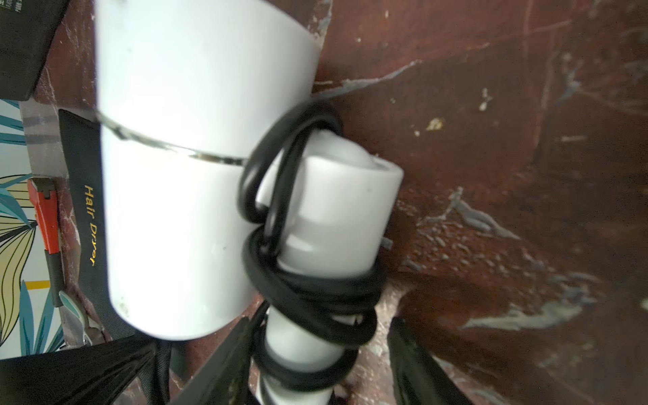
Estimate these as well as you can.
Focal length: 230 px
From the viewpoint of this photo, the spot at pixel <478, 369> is eighty-six millimetres away.
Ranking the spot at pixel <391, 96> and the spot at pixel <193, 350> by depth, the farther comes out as the spot at pixel <193, 350>.
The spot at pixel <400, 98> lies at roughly eighty-seven millimetres from the camera.
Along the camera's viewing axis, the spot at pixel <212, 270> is eighty millimetres out.
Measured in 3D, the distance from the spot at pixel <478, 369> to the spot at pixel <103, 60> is one hundred fifty-six millimetres.
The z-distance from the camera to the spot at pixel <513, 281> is seventy-seven millimetres.
